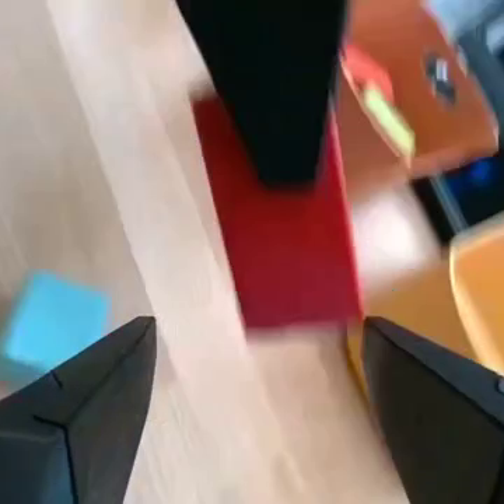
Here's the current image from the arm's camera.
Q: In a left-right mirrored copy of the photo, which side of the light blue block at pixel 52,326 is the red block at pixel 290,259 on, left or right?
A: left
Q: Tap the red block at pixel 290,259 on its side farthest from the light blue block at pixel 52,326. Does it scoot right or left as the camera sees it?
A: left
